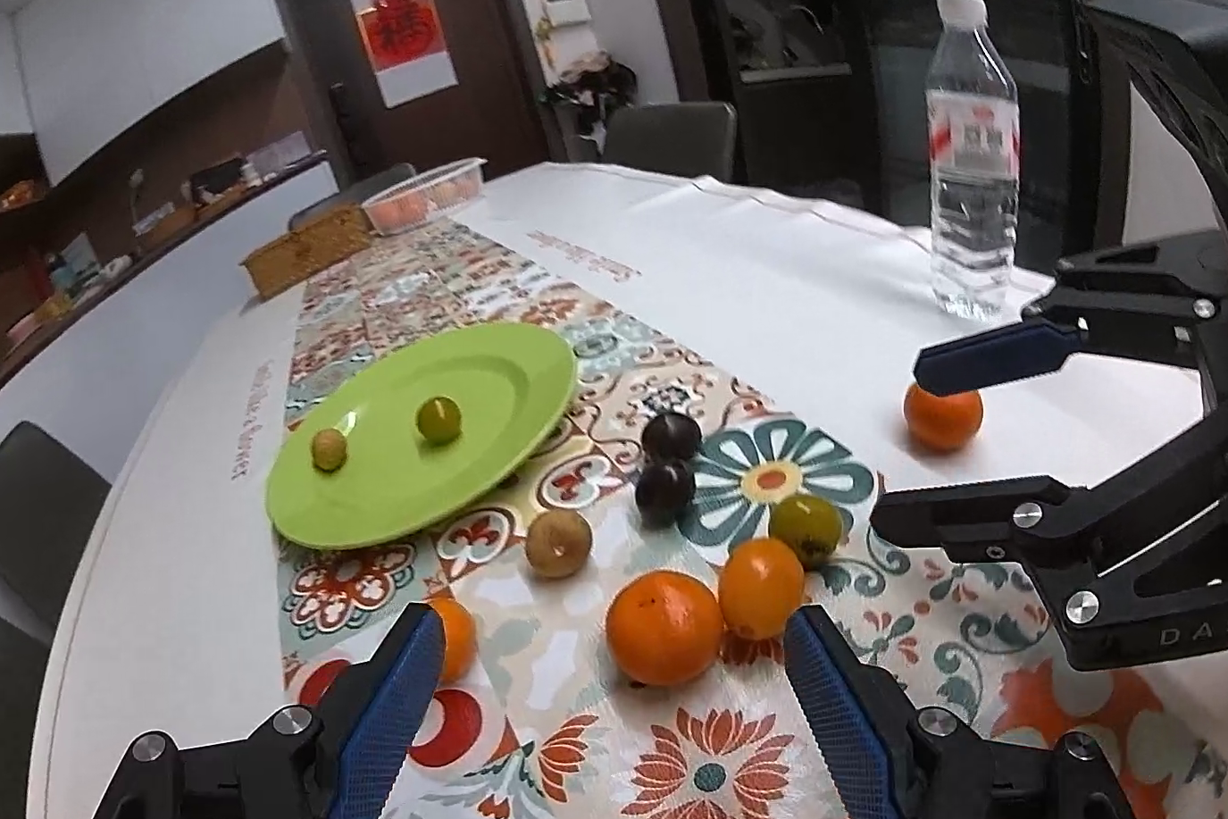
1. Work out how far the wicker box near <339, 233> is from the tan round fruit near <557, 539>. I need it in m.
0.967
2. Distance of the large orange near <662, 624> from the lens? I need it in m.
0.169
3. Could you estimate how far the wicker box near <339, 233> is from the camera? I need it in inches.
35.2
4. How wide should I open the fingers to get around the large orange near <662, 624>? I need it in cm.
3.8
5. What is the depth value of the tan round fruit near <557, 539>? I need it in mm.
220
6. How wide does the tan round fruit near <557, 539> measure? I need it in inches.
1.1
